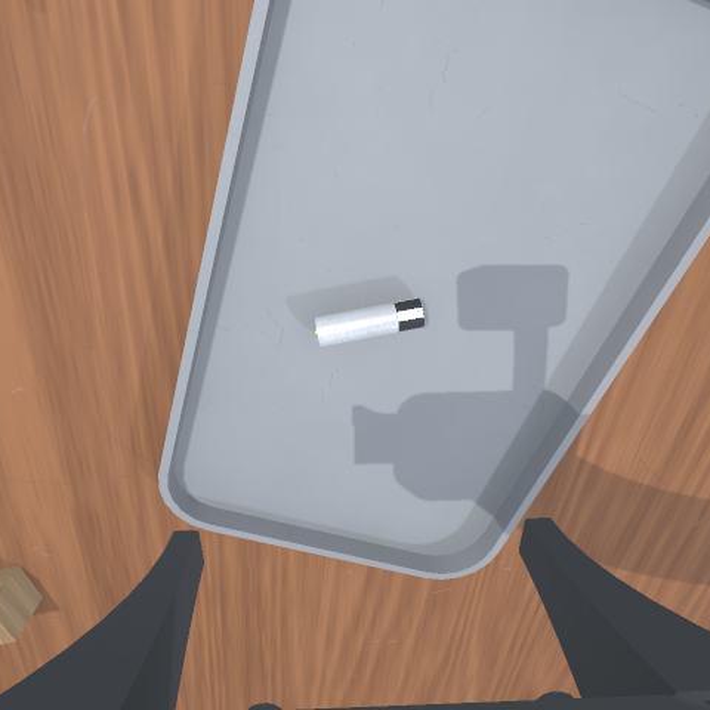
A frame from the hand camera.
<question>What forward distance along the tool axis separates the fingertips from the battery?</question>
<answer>~11.8 cm</answer>
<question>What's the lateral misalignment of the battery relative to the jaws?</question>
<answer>1.6 cm right</answer>
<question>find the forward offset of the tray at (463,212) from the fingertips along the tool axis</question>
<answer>~13.0 cm</answer>
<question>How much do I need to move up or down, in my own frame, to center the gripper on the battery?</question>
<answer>1.2 cm up</answer>
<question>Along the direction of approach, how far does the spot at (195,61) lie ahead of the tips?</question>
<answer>~13.3 cm</answer>
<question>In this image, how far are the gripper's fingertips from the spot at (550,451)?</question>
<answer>~18.1 cm</answer>
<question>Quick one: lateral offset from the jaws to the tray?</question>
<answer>5.7 cm right</answer>
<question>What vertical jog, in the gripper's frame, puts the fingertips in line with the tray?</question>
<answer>5.9 cm up</answer>
